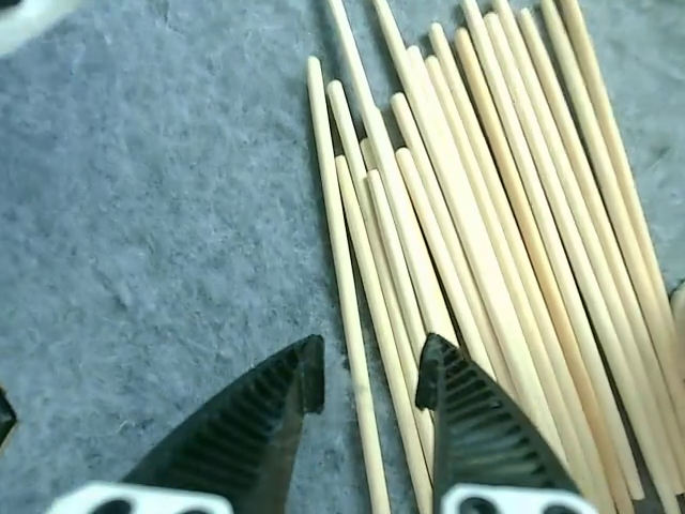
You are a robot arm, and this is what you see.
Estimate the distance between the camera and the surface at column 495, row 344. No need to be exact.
164 millimeters, roughly.
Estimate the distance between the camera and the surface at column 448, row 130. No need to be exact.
177 millimeters, roughly.
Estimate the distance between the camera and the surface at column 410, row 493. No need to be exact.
158 millimeters, roughly.
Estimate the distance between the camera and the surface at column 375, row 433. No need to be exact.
156 millimeters, roughly.
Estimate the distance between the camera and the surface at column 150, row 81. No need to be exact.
175 millimeters, roughly.
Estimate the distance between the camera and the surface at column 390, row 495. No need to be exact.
157 millimeters, roughly.
